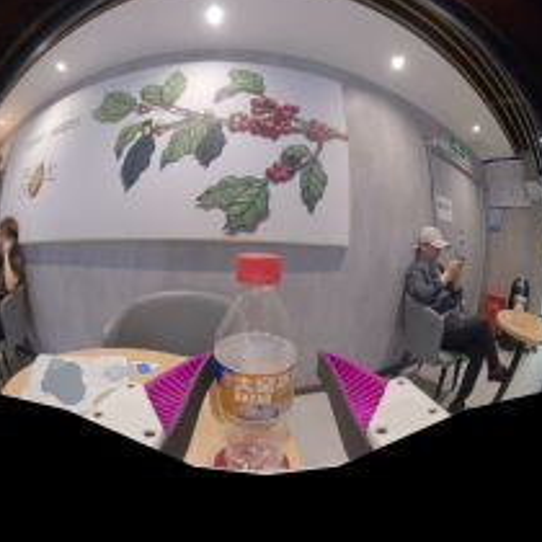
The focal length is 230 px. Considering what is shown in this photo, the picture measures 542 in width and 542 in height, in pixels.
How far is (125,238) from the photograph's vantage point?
3.311 feet

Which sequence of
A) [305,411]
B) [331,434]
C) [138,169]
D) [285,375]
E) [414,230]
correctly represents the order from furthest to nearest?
[414,230] → [305,411] → [331,434] → [138,169] → [285,375]

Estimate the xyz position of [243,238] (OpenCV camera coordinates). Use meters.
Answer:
(-0.138, -0.165, 1.144)

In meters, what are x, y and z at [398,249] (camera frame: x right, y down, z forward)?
(0.911, -0.155, 1.422)

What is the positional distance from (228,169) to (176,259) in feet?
1.80

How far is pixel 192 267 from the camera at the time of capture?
1151 mm

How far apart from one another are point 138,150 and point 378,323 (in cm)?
190.1

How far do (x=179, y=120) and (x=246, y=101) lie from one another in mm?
398

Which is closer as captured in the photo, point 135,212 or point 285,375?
point 285,375

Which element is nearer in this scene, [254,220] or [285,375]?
[285,375]

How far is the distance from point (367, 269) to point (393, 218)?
42.2 centimetres

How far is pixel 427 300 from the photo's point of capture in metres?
1.17

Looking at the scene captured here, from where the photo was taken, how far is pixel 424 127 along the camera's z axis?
137.2cm

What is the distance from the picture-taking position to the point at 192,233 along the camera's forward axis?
108.5cm

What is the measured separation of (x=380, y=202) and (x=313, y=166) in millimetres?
539

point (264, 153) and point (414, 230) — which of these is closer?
point (264, 153)

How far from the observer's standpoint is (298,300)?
1.30m

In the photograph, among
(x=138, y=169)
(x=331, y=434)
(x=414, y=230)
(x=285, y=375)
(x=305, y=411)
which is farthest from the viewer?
(x=414, y=230)

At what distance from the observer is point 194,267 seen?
1.15 metres

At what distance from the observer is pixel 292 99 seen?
3.540 ft

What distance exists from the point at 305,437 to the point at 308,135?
5.775 feet

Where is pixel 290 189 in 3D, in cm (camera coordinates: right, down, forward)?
(10.5, -43.6, 115.7)

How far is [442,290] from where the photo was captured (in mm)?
1197
